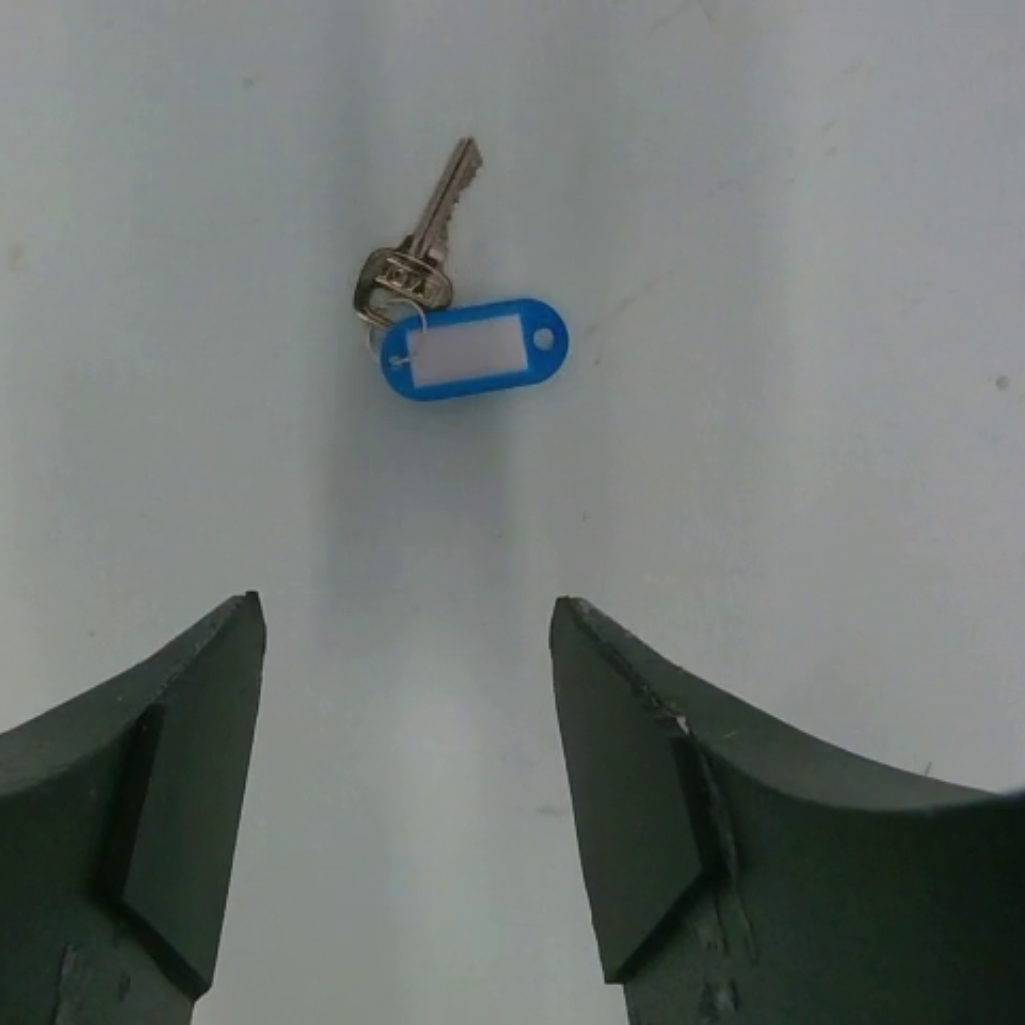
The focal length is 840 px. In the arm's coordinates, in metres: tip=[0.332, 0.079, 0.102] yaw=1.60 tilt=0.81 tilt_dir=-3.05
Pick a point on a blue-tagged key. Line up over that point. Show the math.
Blue-tagged key: pixel (496, 347)
Spot straight below the gripper: (431, 555)
Error right in the image ≈ 0.018 m
Error up in the image ≈ 0.056 m
Image right, in the arm's axes = (cos(yaw), sin(yaw)) = (cos(1.60), sin(1.60)) = (-0.029, 1.000)
Image up, in the arm's axes = (-sin(yaw), cos(yaw)) = (-1.000, -0.029)
Move = error right × image right + error up × image up = 0.018 × (-0.029, 1.000) + 0.056 × (-1.000, -0.029) = (-0.057, 0.016) m
New position = tip + move = (0.332, 0.079) + (-0.057, 0.016) = (0.275, 0.095) m
Length of the move = √((-0.057)² + 0.016²) = 0.059 m
Lined up to begin with (within 0.02 m)? 0.059 ≥ 0.02, so no
